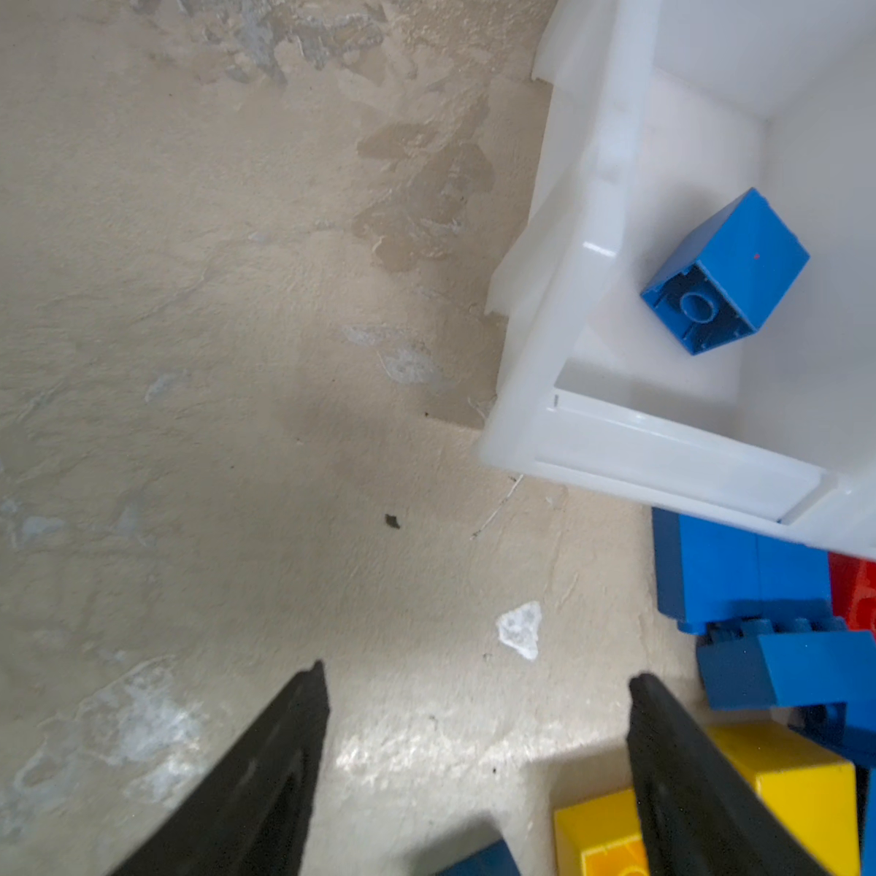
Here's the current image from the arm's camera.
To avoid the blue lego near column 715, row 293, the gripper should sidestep left.
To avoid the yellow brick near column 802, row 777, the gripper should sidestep left.
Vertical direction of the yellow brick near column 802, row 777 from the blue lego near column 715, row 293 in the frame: down
